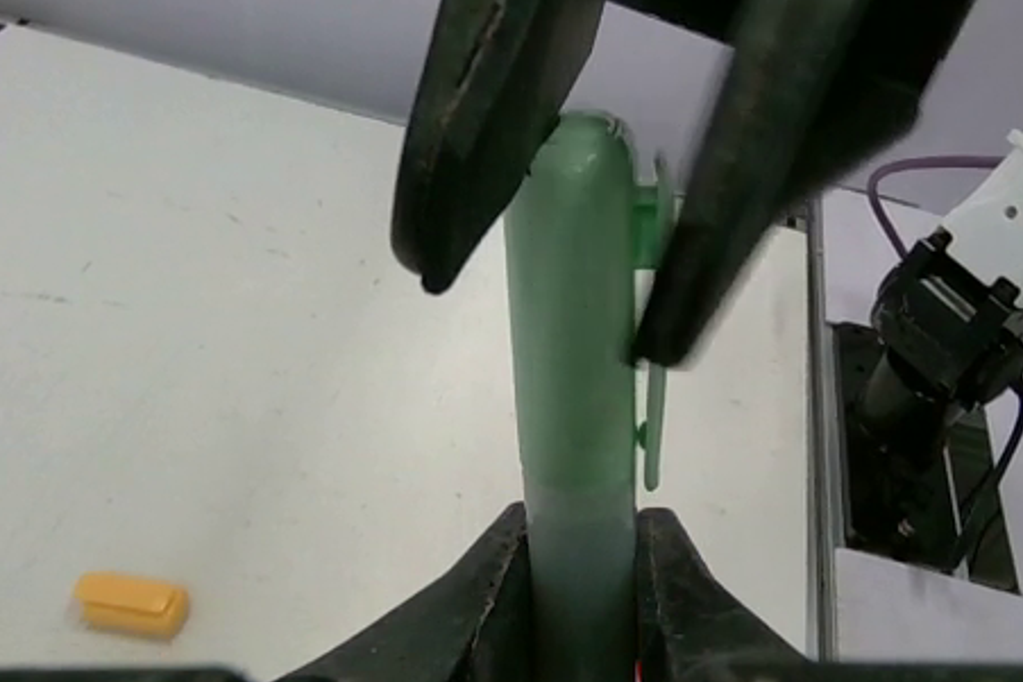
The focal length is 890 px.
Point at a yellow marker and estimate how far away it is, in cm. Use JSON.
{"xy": [121, 603], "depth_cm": 39.3}
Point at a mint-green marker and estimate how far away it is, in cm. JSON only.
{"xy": [584, 225], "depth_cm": 9.2}
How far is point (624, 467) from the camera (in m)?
0.109
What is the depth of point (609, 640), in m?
0.117
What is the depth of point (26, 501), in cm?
43.3
